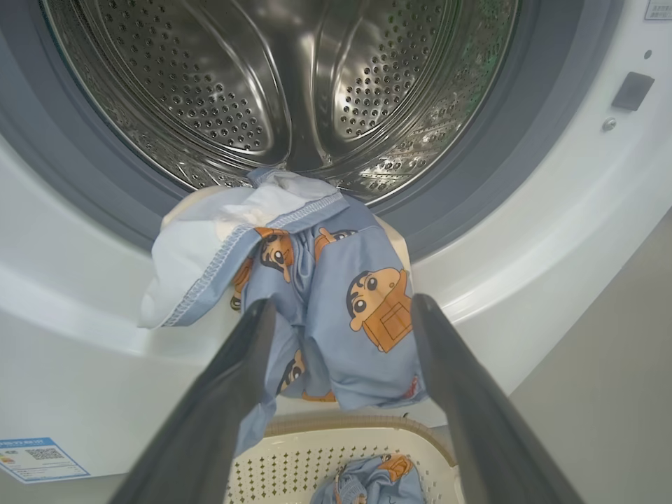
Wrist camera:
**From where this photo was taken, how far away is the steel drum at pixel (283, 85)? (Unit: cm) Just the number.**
45.9

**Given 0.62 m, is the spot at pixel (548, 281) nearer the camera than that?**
Yes.

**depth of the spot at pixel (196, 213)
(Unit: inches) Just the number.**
8.1

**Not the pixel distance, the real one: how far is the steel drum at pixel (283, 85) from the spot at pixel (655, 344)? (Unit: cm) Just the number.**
82.8

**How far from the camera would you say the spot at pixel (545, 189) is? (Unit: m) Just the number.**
0.239

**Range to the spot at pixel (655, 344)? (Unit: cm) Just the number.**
63.8

